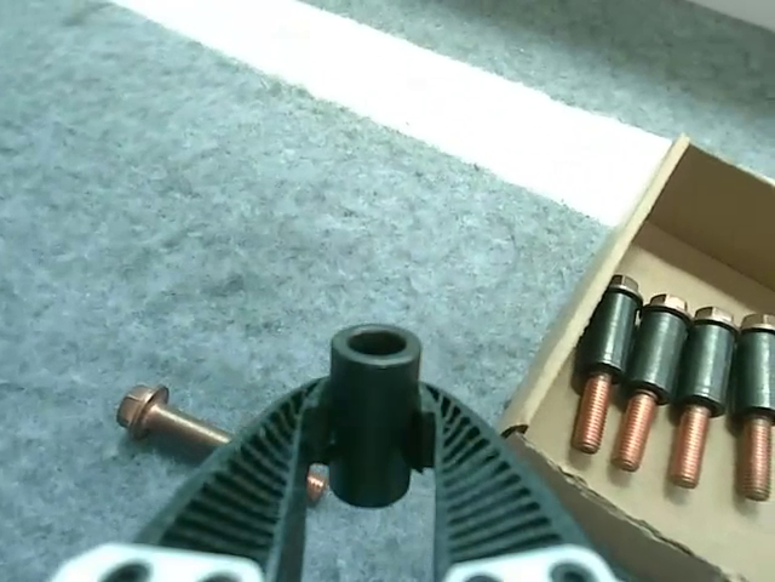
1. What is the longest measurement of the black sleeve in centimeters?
3.8
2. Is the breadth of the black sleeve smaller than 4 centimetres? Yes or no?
yes
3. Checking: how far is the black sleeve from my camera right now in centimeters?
10.4
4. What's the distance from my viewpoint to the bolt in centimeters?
18.7
